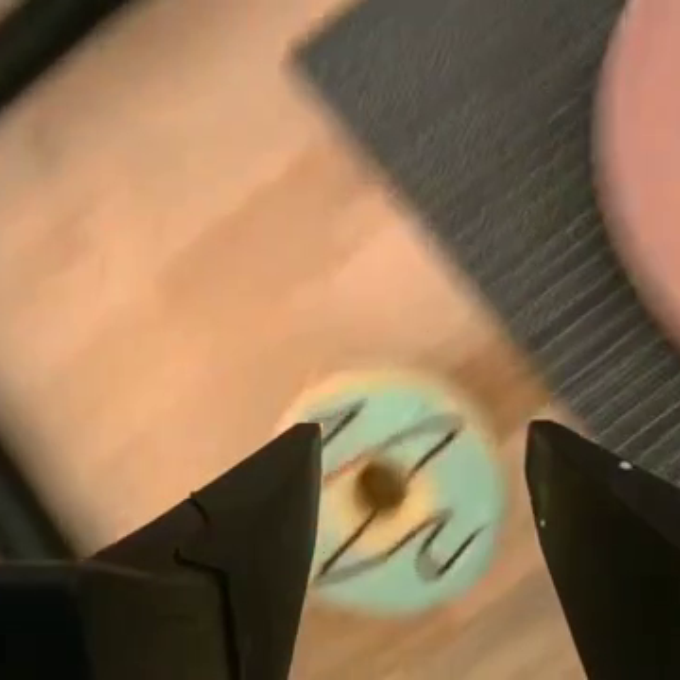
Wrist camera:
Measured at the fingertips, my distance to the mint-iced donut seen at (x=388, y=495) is eleven centimetres.
